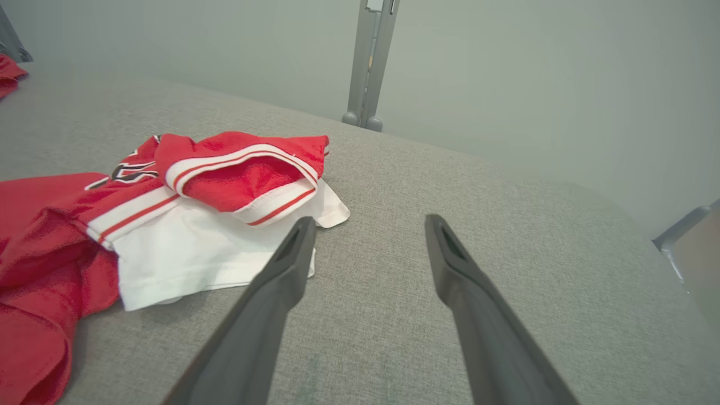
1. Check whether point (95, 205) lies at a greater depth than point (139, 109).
No.
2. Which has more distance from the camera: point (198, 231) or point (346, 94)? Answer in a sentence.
Point (346, 94) is the farther one.
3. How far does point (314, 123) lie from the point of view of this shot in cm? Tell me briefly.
About 40 cm from the camera.
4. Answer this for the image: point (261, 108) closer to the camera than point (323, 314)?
No.
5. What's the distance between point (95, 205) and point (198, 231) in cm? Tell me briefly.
Just about 6 cm.
